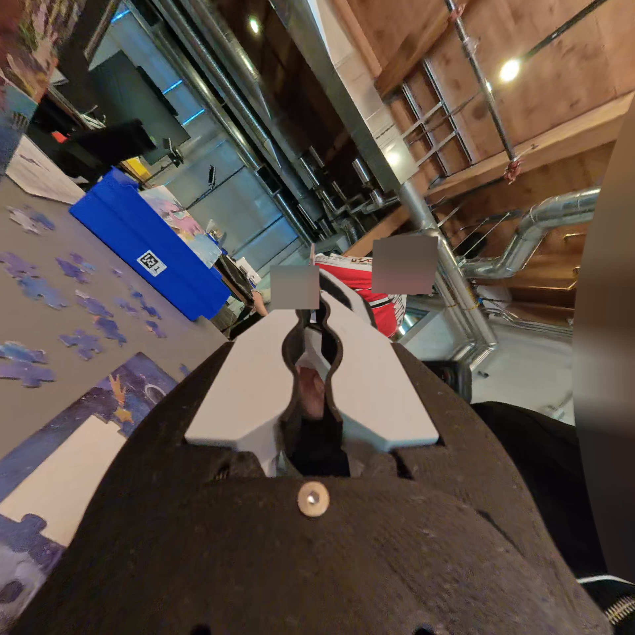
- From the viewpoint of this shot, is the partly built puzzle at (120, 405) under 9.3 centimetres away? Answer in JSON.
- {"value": false}
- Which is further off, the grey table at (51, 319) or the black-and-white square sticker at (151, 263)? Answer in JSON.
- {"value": "black-and-white square sticker"}
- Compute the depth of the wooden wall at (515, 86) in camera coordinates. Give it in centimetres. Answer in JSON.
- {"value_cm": 205.9}
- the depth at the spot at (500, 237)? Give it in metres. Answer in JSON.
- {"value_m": 2.984}
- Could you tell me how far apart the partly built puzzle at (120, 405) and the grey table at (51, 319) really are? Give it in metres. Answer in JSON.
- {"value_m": 0.094}
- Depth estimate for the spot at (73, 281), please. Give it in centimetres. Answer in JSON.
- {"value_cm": 29.2}
